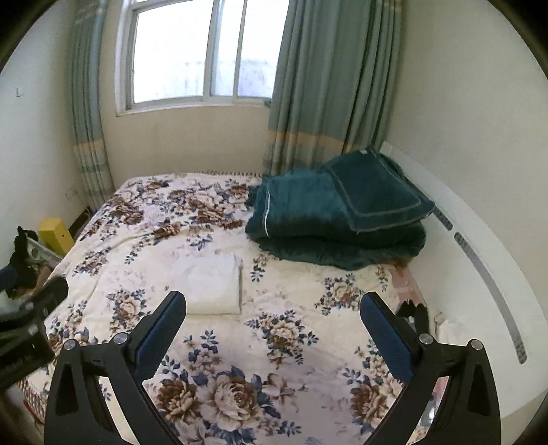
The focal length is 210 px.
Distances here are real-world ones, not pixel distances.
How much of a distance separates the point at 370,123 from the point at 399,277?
1.101 meters

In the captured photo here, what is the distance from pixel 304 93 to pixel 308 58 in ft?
0.883

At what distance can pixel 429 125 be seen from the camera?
0.833 meters

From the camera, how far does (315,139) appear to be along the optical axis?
1405mm

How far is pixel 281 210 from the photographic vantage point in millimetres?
859

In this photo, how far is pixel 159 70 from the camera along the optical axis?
1.165 meters

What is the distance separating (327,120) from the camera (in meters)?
1.332

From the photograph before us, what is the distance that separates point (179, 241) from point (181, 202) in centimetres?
31.4

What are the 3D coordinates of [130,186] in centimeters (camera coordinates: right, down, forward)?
(-99.4, -33.8, 121.6)

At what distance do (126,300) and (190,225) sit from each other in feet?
1.586

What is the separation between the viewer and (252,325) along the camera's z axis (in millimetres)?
657

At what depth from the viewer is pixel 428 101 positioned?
2.589 feet

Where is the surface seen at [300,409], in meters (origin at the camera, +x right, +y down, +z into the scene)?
(0.082, 0.502, 0.445)

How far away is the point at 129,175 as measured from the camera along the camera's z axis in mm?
1581

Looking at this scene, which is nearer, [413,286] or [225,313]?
[225,313]

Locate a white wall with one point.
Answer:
[494, 142]

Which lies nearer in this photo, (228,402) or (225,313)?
(228,402)

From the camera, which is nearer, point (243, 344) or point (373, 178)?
point (243, 344)
